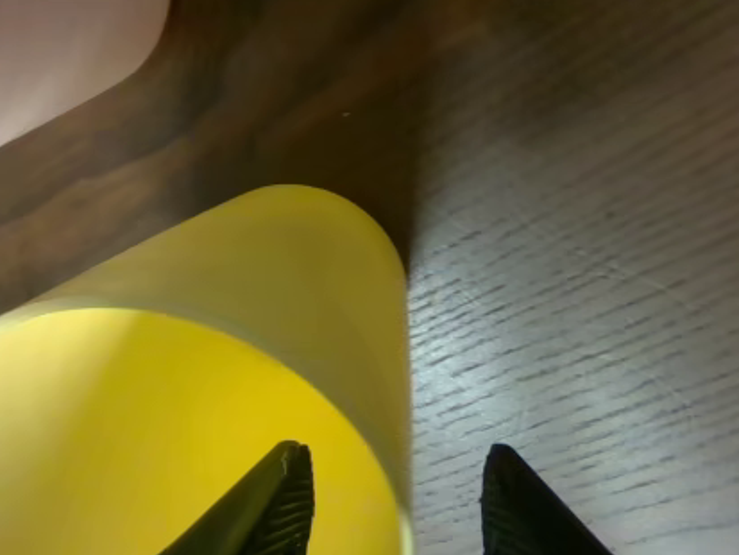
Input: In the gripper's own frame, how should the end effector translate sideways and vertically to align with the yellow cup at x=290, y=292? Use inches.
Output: Go 0.6 in left and 1.2 in up.
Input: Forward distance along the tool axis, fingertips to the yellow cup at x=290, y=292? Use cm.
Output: Something like 0.9 cm.
